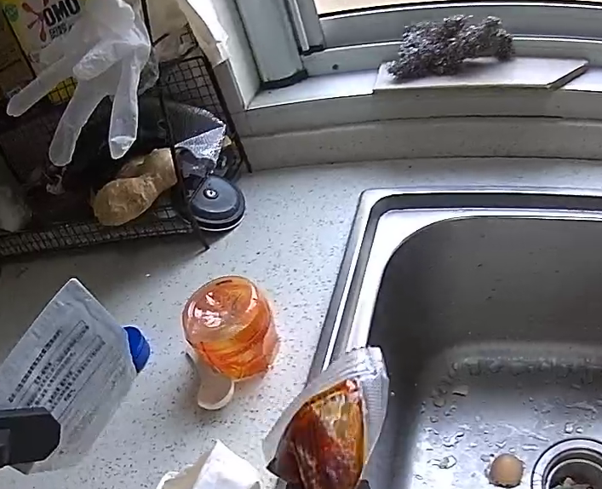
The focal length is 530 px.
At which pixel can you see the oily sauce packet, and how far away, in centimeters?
(325, 443), 9.9 centimeters

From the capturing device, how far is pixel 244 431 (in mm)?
335

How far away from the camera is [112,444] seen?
0.35 meters

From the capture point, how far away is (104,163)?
1.666ft

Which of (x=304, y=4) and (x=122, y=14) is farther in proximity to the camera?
(x=304, y=4)

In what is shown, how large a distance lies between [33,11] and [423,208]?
1.435 ft

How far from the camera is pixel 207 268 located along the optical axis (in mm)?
493

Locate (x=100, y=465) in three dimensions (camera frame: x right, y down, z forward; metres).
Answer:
(-0.153, 0.157, 0.343)

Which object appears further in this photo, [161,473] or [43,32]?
[43,32]

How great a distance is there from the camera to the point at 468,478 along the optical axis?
0.45 metres

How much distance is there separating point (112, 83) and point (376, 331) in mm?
310

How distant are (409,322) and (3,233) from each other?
1.639ft

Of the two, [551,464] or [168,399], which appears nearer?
[168,399]

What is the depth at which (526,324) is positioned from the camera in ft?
1.71

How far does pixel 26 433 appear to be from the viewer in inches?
5.27

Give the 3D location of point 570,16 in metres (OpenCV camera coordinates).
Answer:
(0.295, -0.280, 0.502)

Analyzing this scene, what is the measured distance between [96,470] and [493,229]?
40.3cm

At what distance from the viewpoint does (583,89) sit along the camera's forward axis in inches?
18.11
